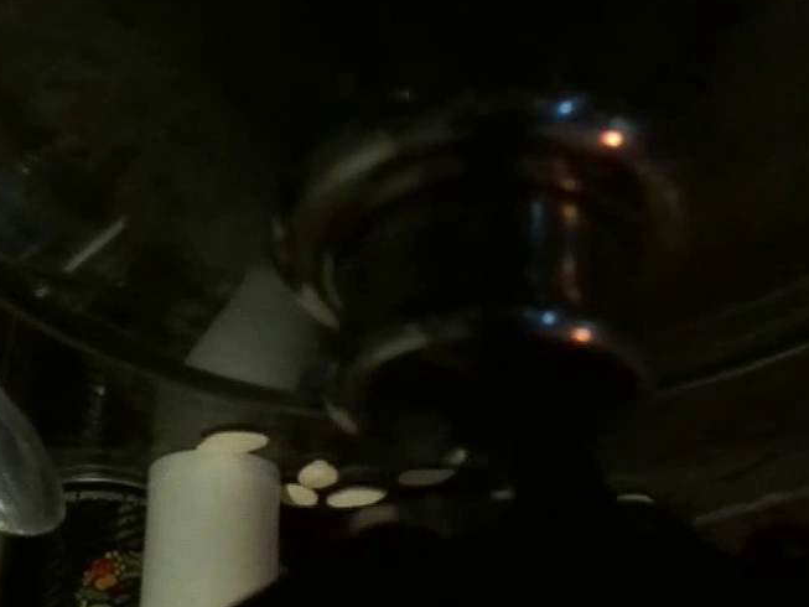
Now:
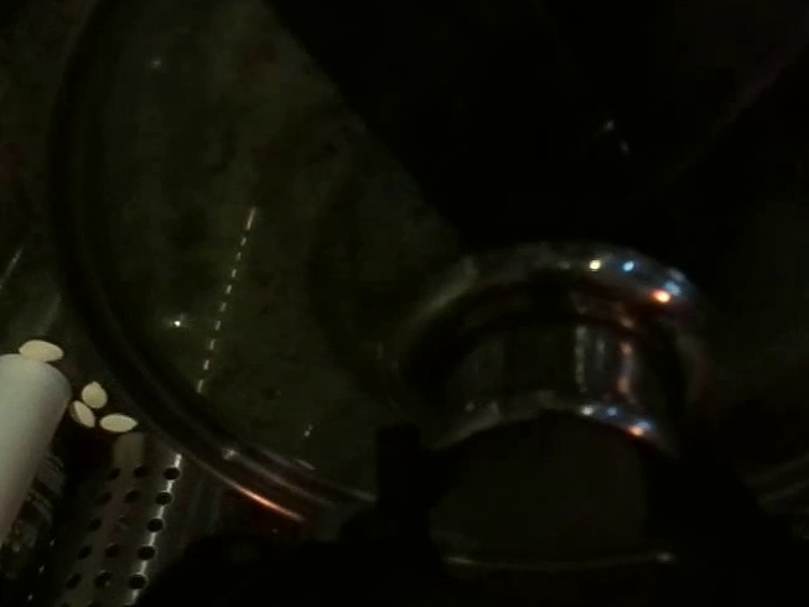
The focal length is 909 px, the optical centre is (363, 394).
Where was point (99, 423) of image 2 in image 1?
[325, 501]
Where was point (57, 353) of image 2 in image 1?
[259, 441]
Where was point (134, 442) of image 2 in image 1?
[382, 515]
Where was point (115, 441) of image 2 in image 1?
[351, 516]
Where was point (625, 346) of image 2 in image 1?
moved
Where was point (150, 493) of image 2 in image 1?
hidden
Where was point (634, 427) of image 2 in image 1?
moved
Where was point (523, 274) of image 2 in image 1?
moved
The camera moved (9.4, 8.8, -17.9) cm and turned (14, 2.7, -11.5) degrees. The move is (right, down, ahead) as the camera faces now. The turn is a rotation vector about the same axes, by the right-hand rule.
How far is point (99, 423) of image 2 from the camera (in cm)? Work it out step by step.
Match in image 1: (325, 501)
Lens distortion: small
Without the rotation = (325, 501) rotated by (-14, -2.7, 11.5) degrees = (233, 722)
Shift in y = 722 - 423 = 299 px
Pixels from centre = 722 - 394 = 328 px
Depth = (focal length × move down - pixels from centre × move ahead) / shift = (909 × 8.8 - 328 × (-17.9)) / 299 = (7999.2 - (-5871.2)) / 299 = 13870.4 / 299 = 46.4 cm
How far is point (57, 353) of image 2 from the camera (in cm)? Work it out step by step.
Match in image 1: (259, 441)
Lens distortion: small
Without the rotation = (259, 441) rotated by (-14, -2.7, 11.5) degrees = (180, 643)
Shift in y = 643 - 353 = 290 px
Pixels from centre = 643 - 394 = 249 px
Depth = (focal length × move down - pixels from centre × move ahead) / shift = (909 × 8.8 - 249 × (-17.9)) / 290 = (7999.2 - (-4457.1)) / 290 = 12456.3 / 290 = 43.0 cm
